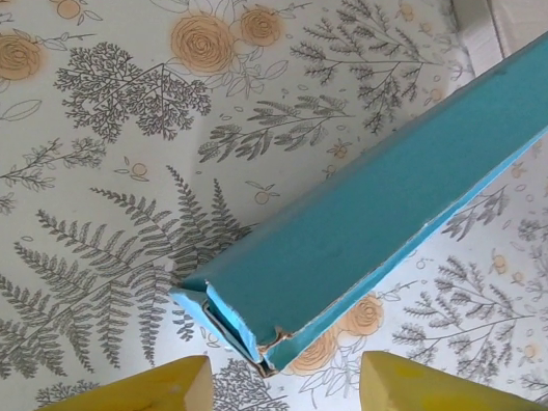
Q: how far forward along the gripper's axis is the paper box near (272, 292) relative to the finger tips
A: roughly 0.6 in
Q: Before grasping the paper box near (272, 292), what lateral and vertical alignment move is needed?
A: 0.1 in to the left / 0.5 in up
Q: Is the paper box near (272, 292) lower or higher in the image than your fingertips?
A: higher
